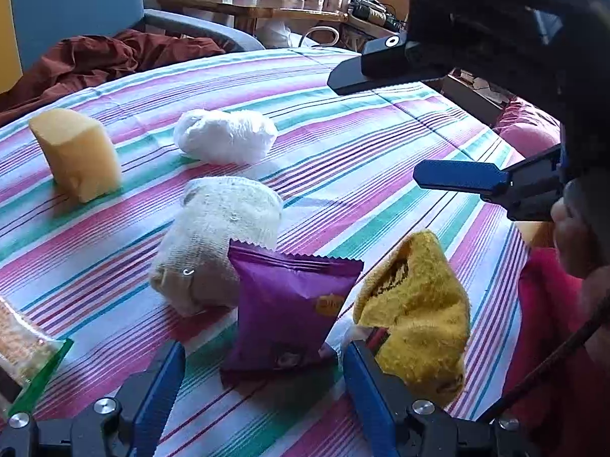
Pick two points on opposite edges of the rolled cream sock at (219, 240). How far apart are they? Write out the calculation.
Actual span: about 7.9 cm
Opposite edges: (186, 316), (247, 178)
Span in pixels = sqrt((247 - 186)^2 + (316 - 178)^2) = 151 px
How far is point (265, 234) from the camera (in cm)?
15.0
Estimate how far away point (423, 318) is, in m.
0.110
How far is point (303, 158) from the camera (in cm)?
25.5
